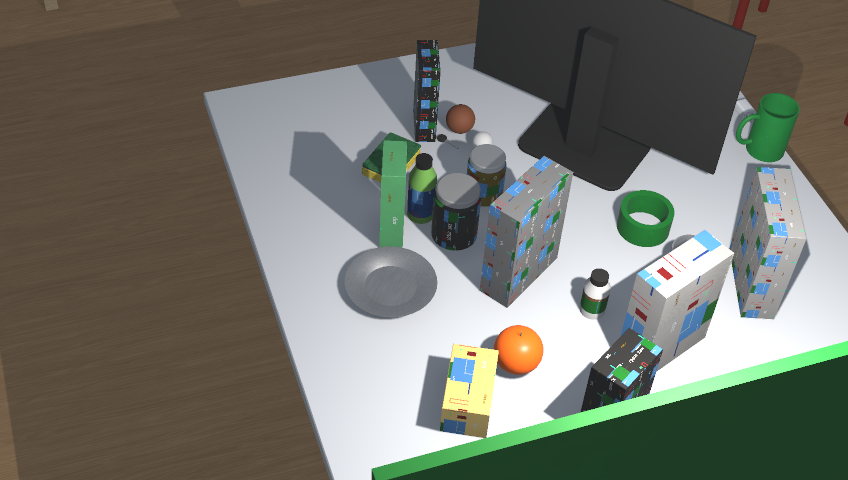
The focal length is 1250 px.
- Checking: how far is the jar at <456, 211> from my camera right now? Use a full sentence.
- The depth at the jar at <456, 211> is 2.13 m.
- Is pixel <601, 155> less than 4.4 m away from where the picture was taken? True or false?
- True
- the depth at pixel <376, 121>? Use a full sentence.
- The z-distance from the camera to pixel <376, 121> is 2.43 m.
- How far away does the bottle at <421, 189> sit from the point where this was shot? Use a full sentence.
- The range from the camera to the bottle at <421, 189> is 2.19 m.
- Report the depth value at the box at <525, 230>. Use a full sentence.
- In this image, the depth of the box at <525, 230> is roughly 2.01 m.
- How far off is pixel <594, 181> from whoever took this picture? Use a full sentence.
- Pixel <594, 181> is at a depth of 2.33 m.
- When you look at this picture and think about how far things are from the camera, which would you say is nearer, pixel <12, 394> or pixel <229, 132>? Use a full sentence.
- Checking pixel <12, 394> against pixel <229, 132>, the one with less depth is pixel <229, 132>.
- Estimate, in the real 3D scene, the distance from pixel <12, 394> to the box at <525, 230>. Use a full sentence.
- The estimated distance from the box at <525, 230> to pixel <12, 394> is 1.41 m.
